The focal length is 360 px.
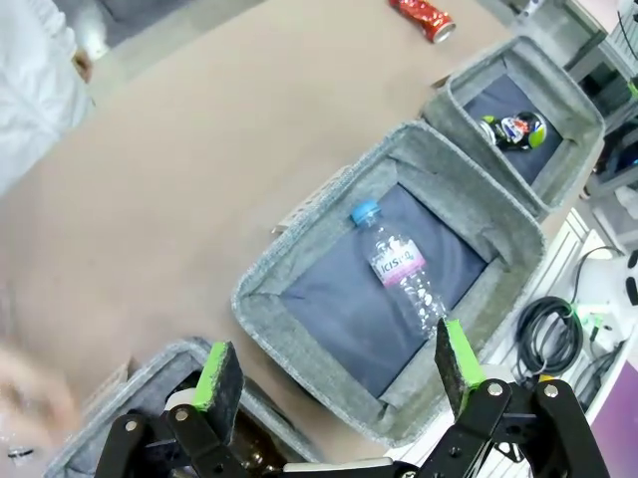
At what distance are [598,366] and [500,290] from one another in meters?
0.480

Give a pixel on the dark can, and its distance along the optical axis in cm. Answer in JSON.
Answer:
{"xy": [516, 131], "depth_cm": 45.3}

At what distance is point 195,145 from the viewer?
429 mm

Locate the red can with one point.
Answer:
(422, 11)

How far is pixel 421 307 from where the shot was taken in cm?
40.8

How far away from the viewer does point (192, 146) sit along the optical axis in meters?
0.428

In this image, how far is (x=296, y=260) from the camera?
1.317ft

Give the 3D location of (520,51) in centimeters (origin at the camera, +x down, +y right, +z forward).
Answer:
(-33.5, 35.0, 49.5)

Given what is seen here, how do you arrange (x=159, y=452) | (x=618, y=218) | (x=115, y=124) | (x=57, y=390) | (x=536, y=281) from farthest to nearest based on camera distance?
(x=618, y=218) → (x=536, y=281) → (x=115, y=124) → (x=57, y=390) → (x=159, y=452)

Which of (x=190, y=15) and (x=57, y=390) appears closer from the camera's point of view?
(x=57, y=390)

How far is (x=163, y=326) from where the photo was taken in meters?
0.377

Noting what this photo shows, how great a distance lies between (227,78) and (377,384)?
44.5cm

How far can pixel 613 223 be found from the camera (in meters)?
1.459

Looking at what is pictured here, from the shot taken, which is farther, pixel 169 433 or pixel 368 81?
pixel 368 81

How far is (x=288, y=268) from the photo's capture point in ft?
1.306

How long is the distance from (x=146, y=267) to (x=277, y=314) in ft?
0.539

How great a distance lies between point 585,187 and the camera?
4.923 feet

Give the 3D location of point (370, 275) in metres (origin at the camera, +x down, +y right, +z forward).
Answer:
(0.036, 0.060, 0.420)

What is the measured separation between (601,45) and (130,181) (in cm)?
168.8
